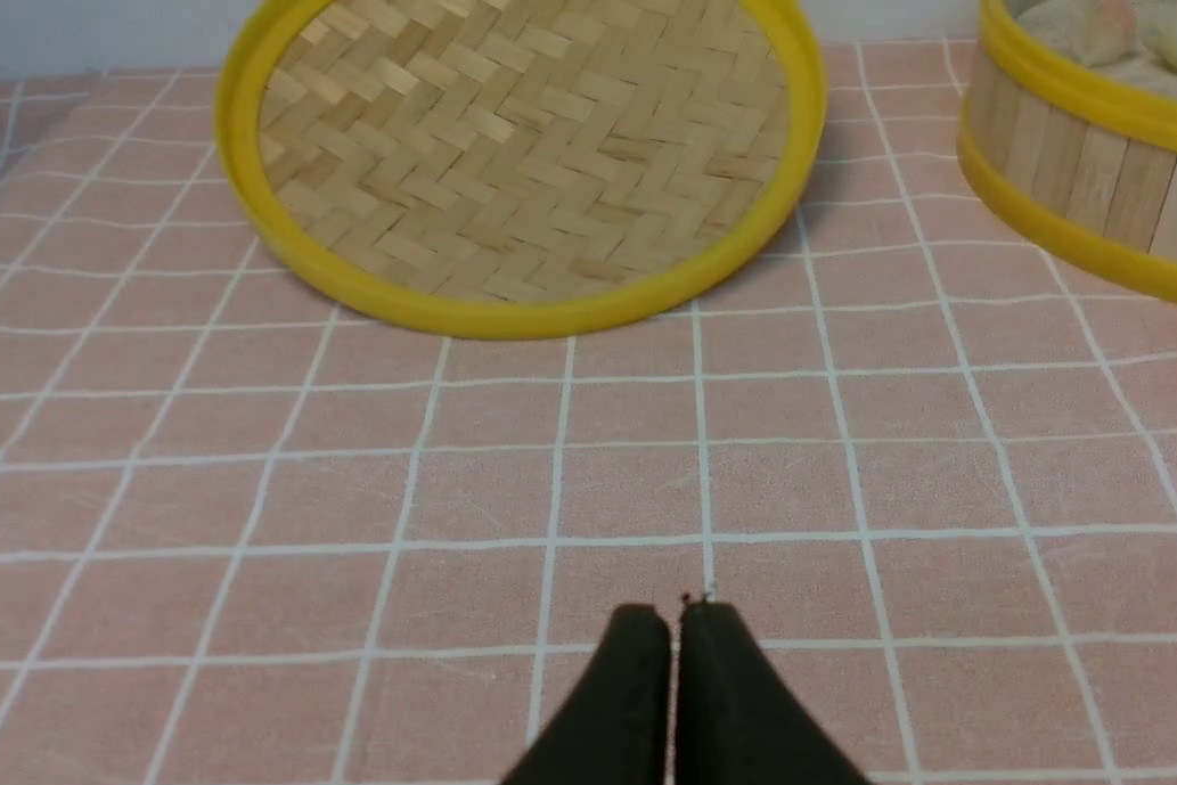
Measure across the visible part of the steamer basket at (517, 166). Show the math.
Actual size ≈ 24.3 cm
Opposite edges: (226, 169), (810, 169)
Apparent size = 810 − 226 = 584 px
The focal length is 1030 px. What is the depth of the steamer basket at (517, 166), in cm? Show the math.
Distance = focal length × actual size ÷ apparent size = 1030 × 24.3 ÷ 584 = 42.9 cm
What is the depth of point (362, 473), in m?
0.339
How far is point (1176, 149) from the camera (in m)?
0.369
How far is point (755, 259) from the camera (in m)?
0.431
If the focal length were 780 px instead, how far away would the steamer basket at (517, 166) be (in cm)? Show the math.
Distance = focal length × actual size ÷ apparent size = 780 × 24.3 ÷ 584 = 32.5 cm
